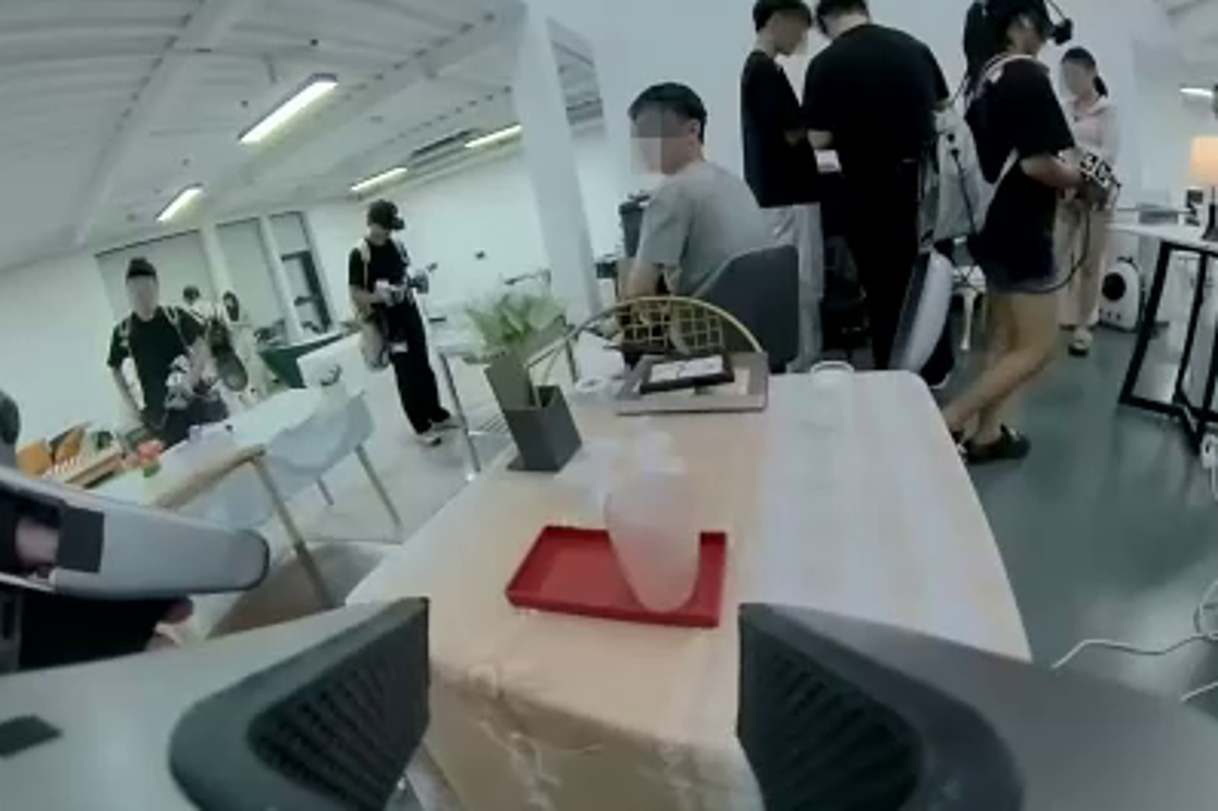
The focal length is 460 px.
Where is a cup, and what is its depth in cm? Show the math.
Pixel: (656, 540)
Edge pixels: (617, 553), (696, 531)
Size in pixels = sqrt((696 - 617)^2 + (553 - 531)^2) = 82 px
True size: about 6.7 cm
Depth = focal length * true size / size in pixels = 460 * 6.7 / 82 = 37.6 cm
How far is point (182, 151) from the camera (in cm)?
296.0
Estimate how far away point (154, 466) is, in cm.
131.1
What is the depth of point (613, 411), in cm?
76.9
